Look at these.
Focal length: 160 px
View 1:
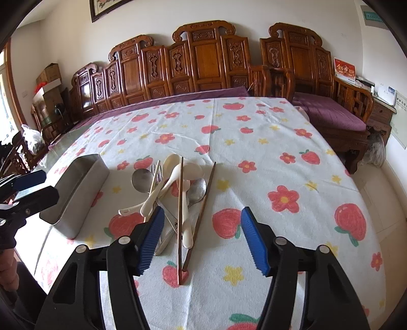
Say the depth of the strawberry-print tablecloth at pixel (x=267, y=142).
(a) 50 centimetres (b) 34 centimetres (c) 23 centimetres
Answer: (b)
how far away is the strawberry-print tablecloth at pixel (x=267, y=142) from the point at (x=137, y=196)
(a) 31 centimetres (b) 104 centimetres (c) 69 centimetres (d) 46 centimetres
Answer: (a)
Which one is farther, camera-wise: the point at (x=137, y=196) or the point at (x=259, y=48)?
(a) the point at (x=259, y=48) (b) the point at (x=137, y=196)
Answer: (a)
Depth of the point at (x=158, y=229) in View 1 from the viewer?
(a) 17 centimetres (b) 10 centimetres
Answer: (b)
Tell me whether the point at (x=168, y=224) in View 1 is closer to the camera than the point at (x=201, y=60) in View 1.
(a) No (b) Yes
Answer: (b)
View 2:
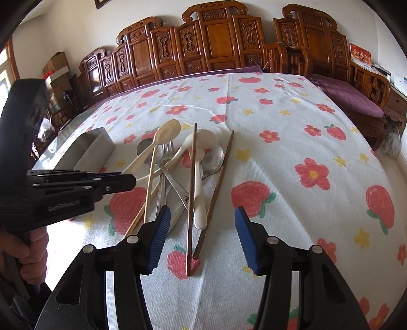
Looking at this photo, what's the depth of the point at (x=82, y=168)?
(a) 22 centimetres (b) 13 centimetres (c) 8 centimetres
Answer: (a)
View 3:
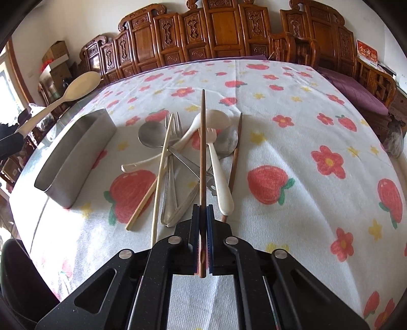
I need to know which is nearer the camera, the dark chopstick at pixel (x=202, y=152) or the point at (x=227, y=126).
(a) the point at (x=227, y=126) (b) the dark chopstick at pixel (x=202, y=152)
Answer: (b)
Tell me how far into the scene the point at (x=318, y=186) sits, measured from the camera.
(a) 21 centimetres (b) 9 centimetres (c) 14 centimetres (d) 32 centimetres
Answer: (c)
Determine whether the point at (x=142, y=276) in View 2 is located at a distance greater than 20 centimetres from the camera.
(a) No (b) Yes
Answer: (a)
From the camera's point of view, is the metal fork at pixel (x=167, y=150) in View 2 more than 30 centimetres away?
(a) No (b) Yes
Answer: (a)
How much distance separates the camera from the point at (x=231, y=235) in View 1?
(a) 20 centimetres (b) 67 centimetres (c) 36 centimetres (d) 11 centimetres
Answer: (a)
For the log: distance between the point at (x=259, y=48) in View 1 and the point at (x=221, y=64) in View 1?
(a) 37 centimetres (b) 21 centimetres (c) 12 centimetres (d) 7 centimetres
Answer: (a)
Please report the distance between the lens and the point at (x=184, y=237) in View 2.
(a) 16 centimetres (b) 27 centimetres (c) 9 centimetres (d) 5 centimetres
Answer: (a)
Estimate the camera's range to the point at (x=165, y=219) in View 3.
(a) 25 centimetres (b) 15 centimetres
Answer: (b)
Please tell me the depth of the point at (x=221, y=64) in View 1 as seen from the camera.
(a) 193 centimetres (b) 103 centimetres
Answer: (b)
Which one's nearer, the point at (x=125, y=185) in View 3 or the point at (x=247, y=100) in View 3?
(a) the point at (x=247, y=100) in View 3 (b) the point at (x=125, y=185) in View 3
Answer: (b)
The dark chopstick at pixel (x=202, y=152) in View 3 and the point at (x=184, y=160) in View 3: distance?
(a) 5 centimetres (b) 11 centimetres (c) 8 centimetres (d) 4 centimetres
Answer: (a)
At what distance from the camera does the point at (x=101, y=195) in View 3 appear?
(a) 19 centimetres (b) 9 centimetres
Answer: (a)
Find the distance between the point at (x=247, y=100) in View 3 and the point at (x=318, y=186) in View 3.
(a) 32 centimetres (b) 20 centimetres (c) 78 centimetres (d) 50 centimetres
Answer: (b)
